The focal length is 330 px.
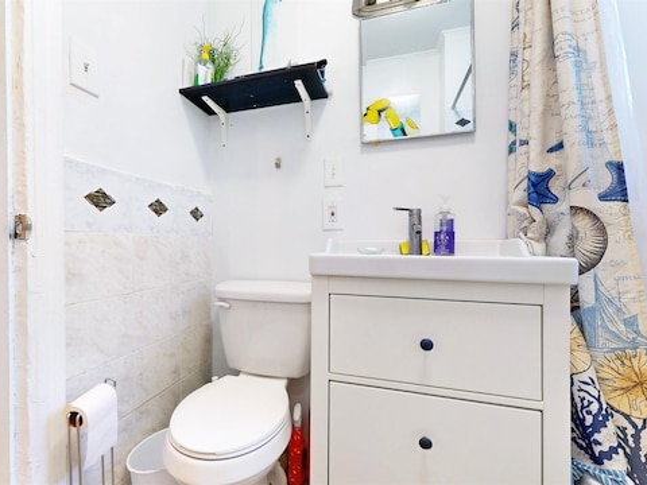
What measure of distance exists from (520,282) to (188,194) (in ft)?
3.72

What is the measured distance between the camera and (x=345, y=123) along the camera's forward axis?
4.42ft

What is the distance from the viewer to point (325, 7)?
136 cm

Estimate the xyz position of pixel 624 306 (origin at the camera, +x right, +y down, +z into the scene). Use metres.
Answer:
(0.80, 0.17, 1.01)

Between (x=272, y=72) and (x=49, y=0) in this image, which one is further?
(x=272, y=72)

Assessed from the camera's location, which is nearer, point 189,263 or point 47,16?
point 47,16

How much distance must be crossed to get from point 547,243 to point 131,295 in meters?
1.32

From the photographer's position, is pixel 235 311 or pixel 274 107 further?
pixel 274 107

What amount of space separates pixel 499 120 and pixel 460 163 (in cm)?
19

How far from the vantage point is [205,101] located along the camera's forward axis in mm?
1294

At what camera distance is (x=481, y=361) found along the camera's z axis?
34.0 inches

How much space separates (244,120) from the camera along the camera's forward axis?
142cm

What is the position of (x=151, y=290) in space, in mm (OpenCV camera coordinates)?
(-589, 162, 1040)

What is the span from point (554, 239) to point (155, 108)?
4.57 feet

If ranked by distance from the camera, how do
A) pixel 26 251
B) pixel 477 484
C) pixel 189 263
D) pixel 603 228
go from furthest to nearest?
pixel 189 263 > pixel 603 228 > pixel 477 484 > pixel 26 251

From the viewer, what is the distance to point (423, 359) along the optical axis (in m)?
0.89

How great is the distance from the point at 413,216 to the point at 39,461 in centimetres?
126

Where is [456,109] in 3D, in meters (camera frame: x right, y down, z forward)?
(0.47, -0.49, 1.27)

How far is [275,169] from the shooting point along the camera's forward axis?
1.40 meters

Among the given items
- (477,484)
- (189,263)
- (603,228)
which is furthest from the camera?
(189,263)

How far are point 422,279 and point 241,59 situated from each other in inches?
47.9

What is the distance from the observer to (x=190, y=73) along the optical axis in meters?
1.29

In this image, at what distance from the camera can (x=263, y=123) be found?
1.41m
